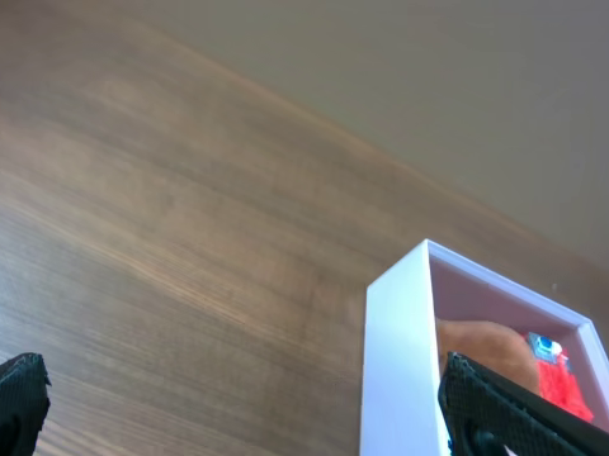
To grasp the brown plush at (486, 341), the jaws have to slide right.
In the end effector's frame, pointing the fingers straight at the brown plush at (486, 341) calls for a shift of 8.0 in to the right and 6.5 in down.
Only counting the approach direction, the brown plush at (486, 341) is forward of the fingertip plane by 7.8 in.
